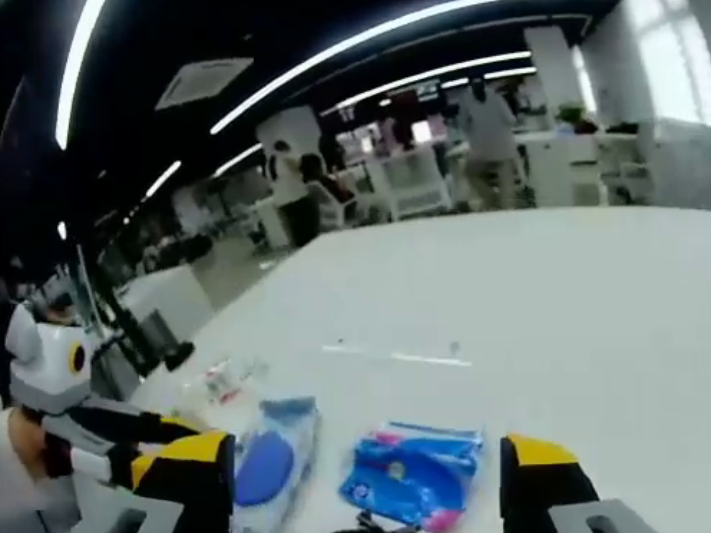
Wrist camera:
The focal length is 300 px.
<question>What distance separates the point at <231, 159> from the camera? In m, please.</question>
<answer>4.848 metres</answer>
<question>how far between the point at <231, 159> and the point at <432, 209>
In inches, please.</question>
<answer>157.1 inches</answer>
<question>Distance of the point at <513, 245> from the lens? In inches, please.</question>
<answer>23.9 inches</answer>
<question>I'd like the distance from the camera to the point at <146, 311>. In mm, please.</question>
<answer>1680 millimetres</answer>
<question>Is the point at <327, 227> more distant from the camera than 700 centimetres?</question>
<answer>No</answer>
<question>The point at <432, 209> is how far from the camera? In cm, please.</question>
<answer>242.9 centimetres</answer>
